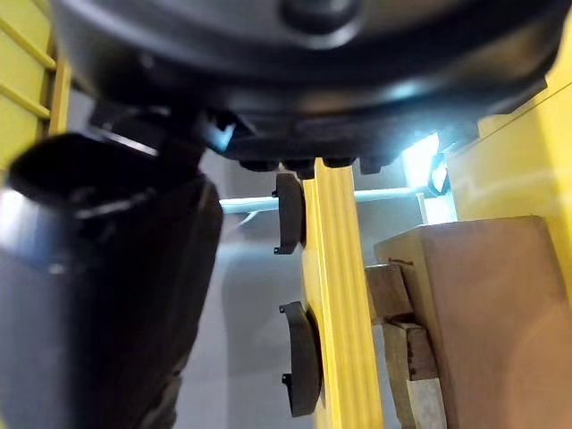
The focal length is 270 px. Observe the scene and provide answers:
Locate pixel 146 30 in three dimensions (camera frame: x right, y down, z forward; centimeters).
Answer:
(-2.5, -3.3, 4.6)

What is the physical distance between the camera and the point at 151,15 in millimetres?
45

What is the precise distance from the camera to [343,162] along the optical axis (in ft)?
0.31

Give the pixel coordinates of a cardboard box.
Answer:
(465,304)

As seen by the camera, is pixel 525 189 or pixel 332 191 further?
pixel 525 189

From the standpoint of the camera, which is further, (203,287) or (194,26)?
(203,287)

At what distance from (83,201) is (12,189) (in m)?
0.01

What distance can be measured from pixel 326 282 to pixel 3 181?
0.28 meters

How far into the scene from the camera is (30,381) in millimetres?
43

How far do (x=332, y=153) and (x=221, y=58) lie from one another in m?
0.04

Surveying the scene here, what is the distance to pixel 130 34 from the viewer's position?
1.82 inches

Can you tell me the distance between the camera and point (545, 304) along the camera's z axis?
52.4cm

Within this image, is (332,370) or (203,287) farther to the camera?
(332,370)

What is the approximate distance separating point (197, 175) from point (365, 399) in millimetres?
313

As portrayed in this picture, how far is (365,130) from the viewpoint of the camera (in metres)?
0.07

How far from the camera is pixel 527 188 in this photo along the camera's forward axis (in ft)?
2.00

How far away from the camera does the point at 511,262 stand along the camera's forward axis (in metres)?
0.53

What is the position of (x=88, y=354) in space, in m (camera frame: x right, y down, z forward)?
(-0.033, 0.022, 0.044)
